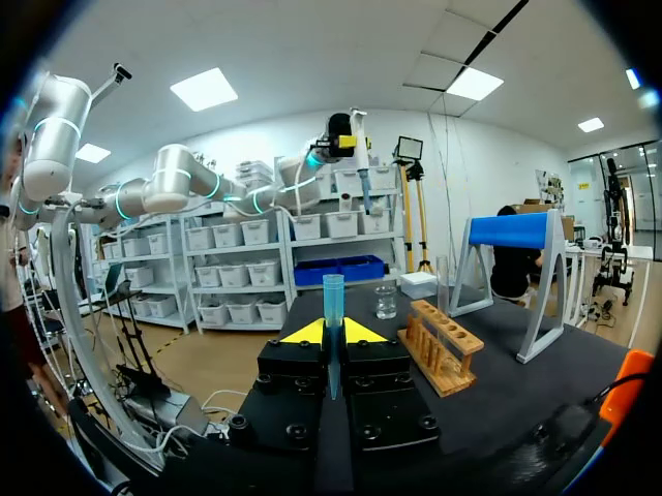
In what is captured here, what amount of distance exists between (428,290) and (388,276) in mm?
1387

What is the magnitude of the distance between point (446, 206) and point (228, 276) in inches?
107.98

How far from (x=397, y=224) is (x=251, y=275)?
1.63 metres

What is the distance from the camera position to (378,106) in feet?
8.14

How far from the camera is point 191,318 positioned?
2158 millimetres

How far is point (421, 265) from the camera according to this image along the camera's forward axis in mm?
2166

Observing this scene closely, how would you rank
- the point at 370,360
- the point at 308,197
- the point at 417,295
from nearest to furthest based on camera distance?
1. the point at 370,360
2. the point at 308,197
3. the point at 417,295

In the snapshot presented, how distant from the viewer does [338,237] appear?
2007mm

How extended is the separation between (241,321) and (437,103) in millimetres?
3621

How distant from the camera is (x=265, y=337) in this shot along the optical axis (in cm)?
205.2

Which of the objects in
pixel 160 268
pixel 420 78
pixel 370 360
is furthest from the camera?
pixel 160 268

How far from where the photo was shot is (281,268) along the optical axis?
6.669 feet

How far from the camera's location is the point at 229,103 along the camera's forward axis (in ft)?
6.46

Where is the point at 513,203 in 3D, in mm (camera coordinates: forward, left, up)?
(2630, -2895, 620)

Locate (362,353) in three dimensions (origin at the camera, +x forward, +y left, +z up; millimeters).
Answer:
(81, -11, -46)

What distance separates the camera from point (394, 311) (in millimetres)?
603

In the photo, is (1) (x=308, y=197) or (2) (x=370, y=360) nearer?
(2) (x=370, y=360)

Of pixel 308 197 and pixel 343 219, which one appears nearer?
pixel 308 197

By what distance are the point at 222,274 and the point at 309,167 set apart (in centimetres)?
185.1

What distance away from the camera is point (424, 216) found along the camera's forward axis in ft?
7.17

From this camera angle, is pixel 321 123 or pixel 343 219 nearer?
pixel 343 219

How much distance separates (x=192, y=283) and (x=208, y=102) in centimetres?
213.4

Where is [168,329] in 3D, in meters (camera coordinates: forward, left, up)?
(2.033, 2.163, -1.139)
